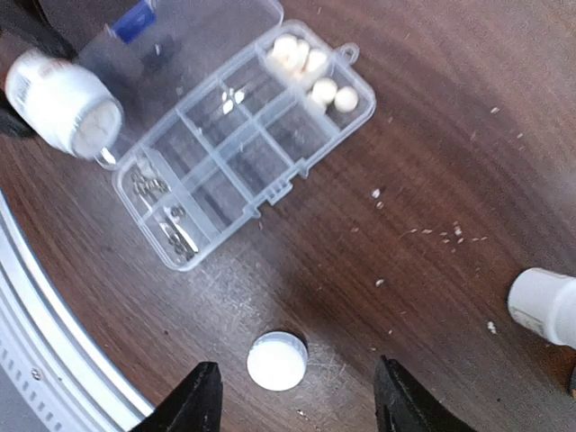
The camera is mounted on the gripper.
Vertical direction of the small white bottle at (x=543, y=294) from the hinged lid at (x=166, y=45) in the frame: down
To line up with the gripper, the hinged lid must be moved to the right in this image.
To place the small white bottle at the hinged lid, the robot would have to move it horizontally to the left in the image.
